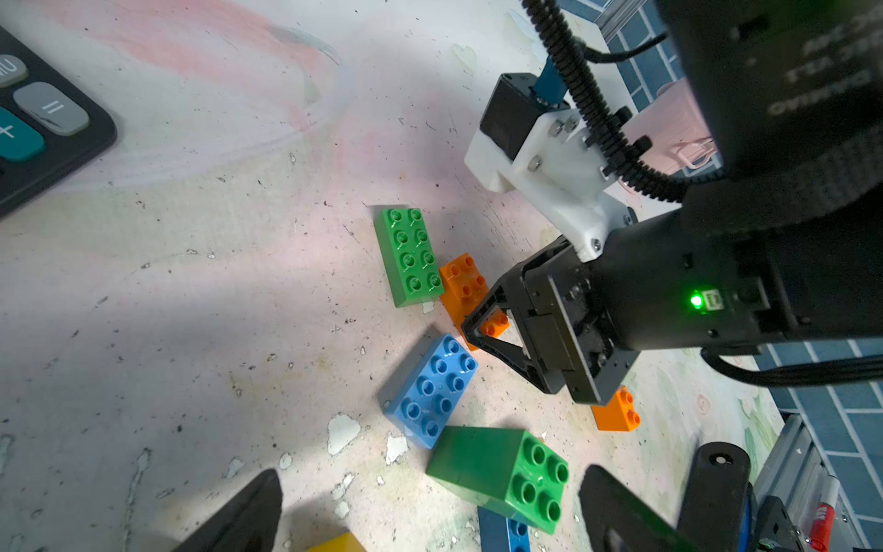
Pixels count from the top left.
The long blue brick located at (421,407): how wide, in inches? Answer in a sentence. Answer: I'd estimate 1.3 inches.
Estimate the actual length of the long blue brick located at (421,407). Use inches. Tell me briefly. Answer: Maybe 2.5 inches.
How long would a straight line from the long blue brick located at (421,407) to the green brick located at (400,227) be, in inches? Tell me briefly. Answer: ~4.5 inches
